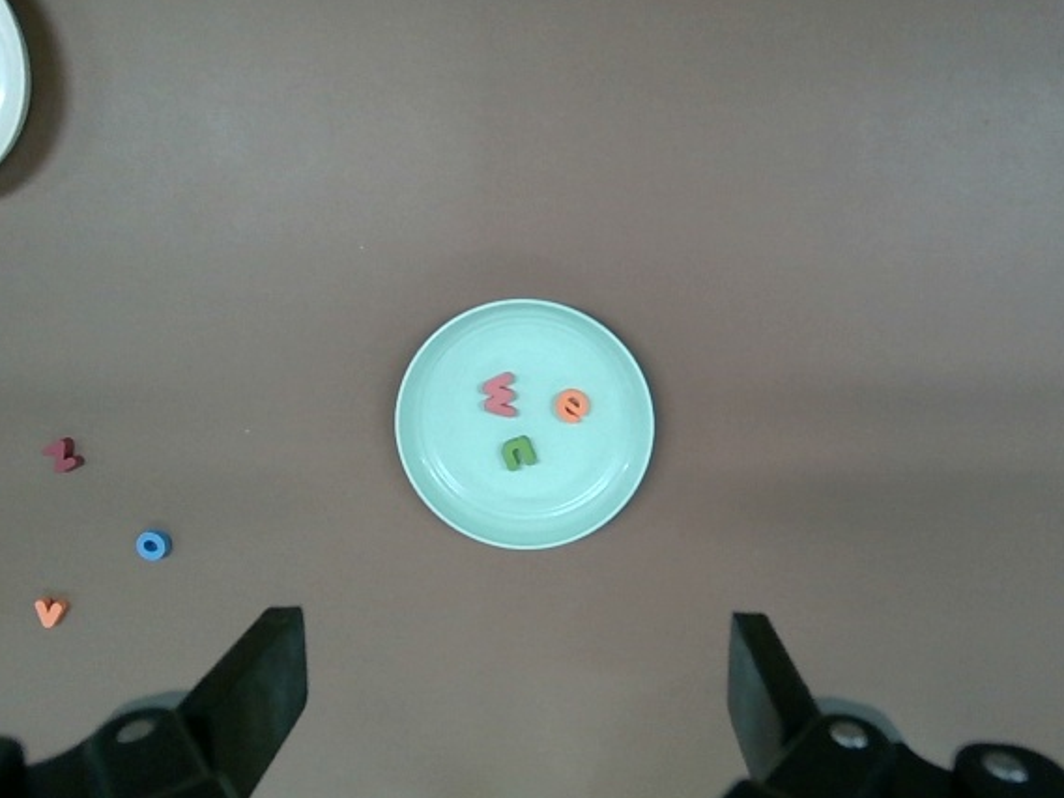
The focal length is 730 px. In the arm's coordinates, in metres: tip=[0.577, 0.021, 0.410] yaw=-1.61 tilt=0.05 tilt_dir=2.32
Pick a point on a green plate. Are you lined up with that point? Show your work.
Green plate: pixel (445, 477)
Where the gripper would land: (570, 363)
Error right in the picture ≈ -0.100 m
Error up in the picture ≈ -0.092 m
Picture right, in the arm's axes = (cos(yaw), sin(yaw)) = (cos(-1.61), sin(-1.61)) = (-0.039, -0.999)
Picture up, in the arm's axes = (-sin(yaw), cos(yaw)) = (0.999, -0.039)
Move = error right × picture right + error up × picture up = -0.100 × (-0.039, -0.999) + (-0.092) × (0.999, -0.039) = (-0.088, 0.103) m
Target = tip + move = (0.577, 0.021) + (-0.088, 0.103) = (0.489, 0.124) m
Distance to move = √((-0.088)² + 0.103²) = 0.135 m
Lined up (within 0.02 m)? 0.135 ≥ 0.02, so no
